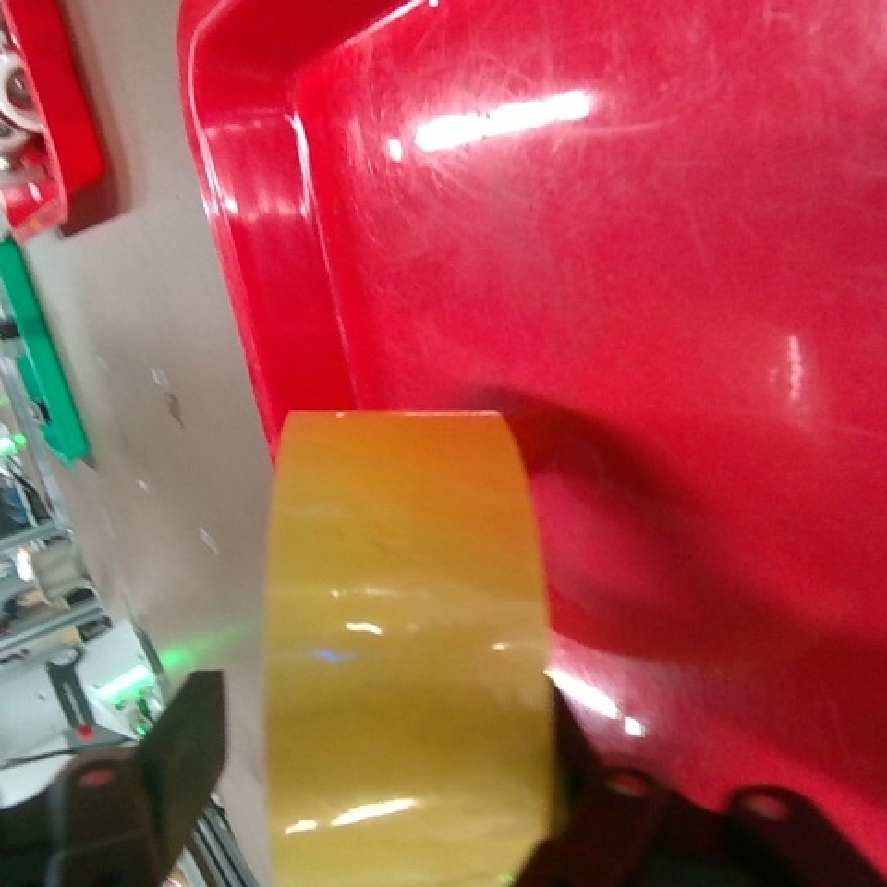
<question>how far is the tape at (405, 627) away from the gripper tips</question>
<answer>approx. 2.0in</answer>
